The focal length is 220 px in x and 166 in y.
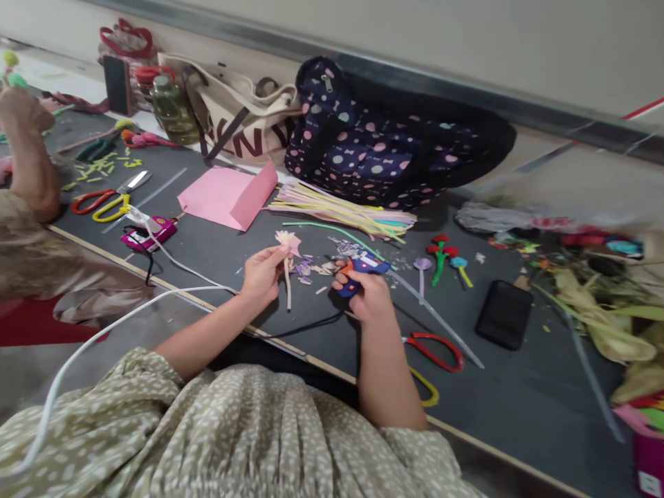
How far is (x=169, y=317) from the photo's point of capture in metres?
0.896

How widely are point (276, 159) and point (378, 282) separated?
1.604ft

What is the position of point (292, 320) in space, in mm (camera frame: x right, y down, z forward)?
(-74, 173, 396)

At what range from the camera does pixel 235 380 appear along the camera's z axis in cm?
24.2

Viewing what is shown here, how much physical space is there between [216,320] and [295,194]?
373mm

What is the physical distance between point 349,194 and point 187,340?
0.498 m

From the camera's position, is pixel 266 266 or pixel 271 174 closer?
pixel 266 266

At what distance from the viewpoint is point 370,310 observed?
36.7 centimetres

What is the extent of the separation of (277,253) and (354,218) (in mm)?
235

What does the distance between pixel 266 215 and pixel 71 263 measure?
2.084ft

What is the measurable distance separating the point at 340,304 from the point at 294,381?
184 mm

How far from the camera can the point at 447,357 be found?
452 millimetres

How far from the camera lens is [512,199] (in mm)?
599

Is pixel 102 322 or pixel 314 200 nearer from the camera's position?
pixel 314 200

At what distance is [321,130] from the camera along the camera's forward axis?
1.367 ft

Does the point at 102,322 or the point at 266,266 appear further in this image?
the point at 102,322

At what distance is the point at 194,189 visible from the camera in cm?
46.9

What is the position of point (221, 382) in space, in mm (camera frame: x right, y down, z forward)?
(-126, 203, 228)

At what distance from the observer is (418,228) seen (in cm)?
59.8

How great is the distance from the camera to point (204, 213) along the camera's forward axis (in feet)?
1.478

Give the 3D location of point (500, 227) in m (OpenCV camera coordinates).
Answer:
(0.363, -0.064, 0.596)
